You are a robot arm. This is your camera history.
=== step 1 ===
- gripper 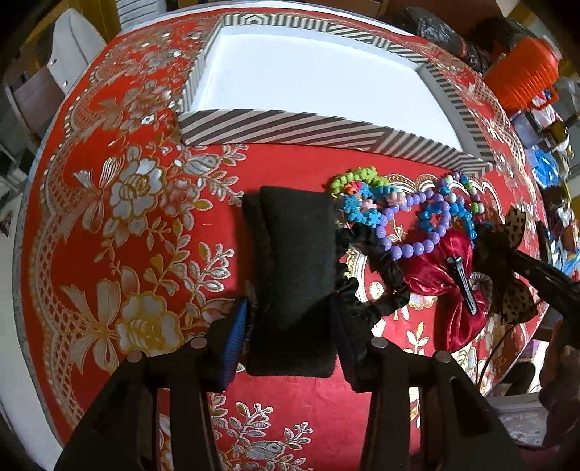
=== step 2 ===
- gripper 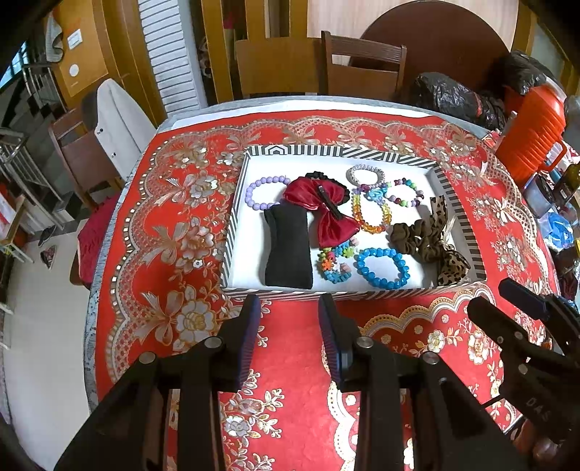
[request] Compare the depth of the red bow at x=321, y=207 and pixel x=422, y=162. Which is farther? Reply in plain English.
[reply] Probably pixel x=422, y=162.
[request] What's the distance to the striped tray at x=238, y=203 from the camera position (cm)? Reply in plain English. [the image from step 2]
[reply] The striped tray at x=238, y=203 sits about 27.4 centimetres away.
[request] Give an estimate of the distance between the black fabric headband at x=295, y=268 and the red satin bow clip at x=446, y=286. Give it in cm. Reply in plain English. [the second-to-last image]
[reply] About 12.1 centimetres.
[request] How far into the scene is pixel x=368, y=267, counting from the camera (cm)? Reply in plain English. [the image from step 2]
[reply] About 25.7 centimetres from the camera.
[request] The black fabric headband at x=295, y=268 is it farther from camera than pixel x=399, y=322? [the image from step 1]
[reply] No
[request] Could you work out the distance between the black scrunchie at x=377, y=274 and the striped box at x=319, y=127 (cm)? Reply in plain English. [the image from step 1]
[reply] approx 11.1 centimetres
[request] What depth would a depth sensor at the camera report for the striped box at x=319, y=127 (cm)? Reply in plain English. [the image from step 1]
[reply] Maybe 13.9 centimetres.
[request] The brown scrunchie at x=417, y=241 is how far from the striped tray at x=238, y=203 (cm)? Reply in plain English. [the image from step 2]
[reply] roughly 23.6 centimetres
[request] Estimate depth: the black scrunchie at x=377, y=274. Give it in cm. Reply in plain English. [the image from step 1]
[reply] 14.7 centimetres or so.
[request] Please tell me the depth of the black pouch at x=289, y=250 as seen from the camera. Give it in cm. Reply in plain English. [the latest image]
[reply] The camera is 24.0 centimetres from the black pouch at x=289, y=250.
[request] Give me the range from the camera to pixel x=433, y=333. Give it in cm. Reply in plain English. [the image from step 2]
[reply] Maybe 21.3 centimetres.
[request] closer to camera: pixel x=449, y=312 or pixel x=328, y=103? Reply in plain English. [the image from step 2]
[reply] That would be pixel x=449, y=312.
